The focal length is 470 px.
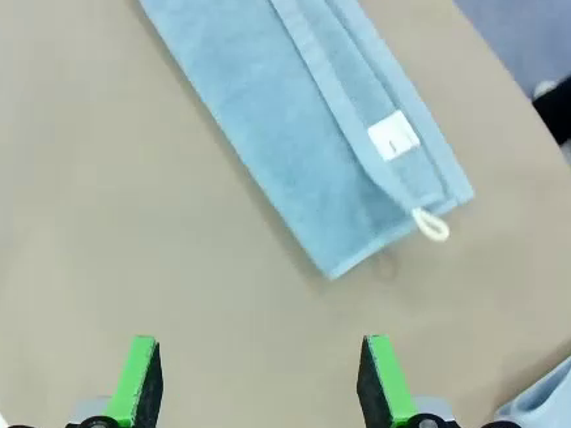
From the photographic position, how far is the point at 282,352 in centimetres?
38.6

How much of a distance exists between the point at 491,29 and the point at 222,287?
4.379 ft

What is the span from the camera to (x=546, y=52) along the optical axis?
51.86 inches

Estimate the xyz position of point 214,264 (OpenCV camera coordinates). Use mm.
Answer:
(-58, 42, 390)

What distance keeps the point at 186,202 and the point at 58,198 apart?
0.120 m

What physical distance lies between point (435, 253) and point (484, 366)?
11.3cm

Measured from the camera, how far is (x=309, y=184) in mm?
382

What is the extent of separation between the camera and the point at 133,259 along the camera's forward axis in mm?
390

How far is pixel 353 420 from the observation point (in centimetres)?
38.2

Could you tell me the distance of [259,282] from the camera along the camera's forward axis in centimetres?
38.9

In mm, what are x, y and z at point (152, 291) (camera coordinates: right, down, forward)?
(-113, 66, 388)

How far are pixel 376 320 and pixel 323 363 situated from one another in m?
0.058

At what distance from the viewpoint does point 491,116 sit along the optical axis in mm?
400

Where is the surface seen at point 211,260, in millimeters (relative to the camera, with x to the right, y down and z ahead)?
(-62, 38, 390)

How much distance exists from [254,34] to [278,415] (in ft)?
1.087

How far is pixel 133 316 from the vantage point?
0.387 m

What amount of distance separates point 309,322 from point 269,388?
0.216 ft

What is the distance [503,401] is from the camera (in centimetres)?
38.4
